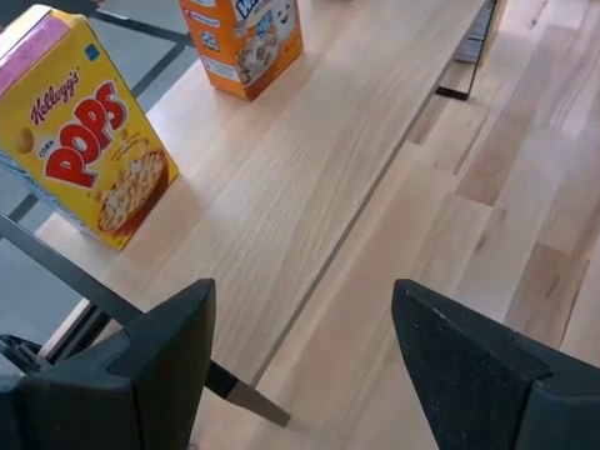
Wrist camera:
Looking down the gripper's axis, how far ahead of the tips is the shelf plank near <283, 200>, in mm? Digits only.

158

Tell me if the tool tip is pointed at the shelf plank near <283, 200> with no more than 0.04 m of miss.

yes

